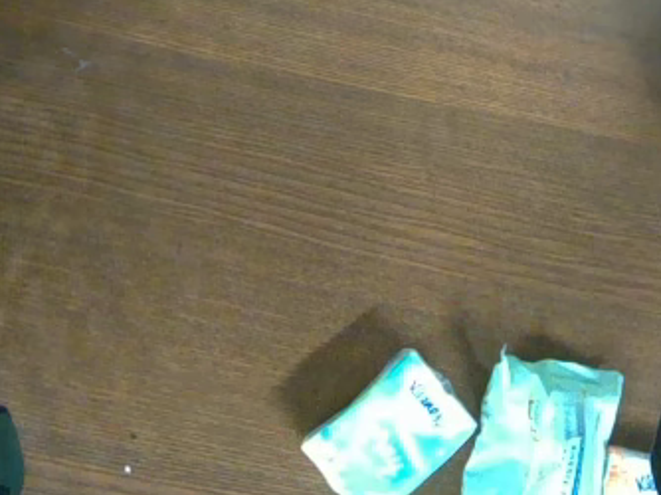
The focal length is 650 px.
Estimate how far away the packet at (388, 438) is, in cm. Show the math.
Physical size ≈ 7.7 cm
Edges: (333, 489), (448, 383)
Apparent size = √((448 − 333)² + (489 − 383)²) = 156 px
Distance = focal length × physical size ÷ apparent size = 650 × 7.7 ÷ 156 = 32.1 cm
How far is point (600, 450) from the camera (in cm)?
31.7
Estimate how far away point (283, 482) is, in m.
0.337
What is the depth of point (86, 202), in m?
0.378
